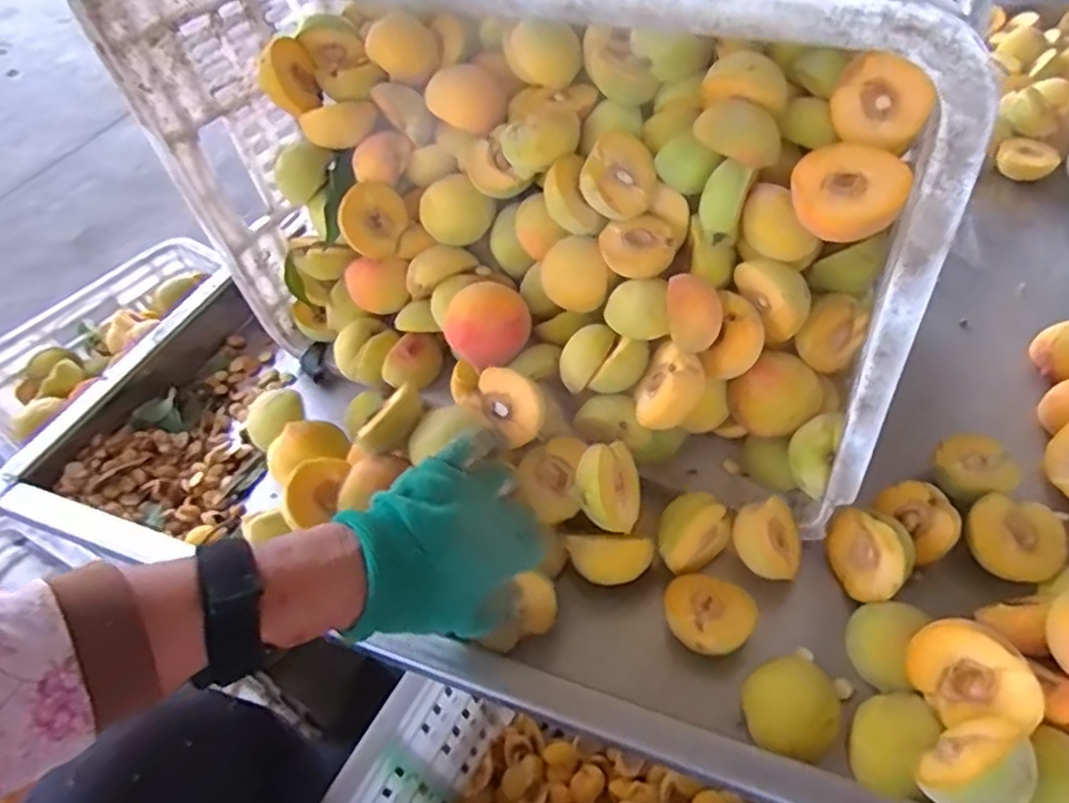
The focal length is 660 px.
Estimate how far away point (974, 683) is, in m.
0.351
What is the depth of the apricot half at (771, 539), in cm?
44.9
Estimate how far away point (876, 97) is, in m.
0.403
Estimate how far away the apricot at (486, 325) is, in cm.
51.5
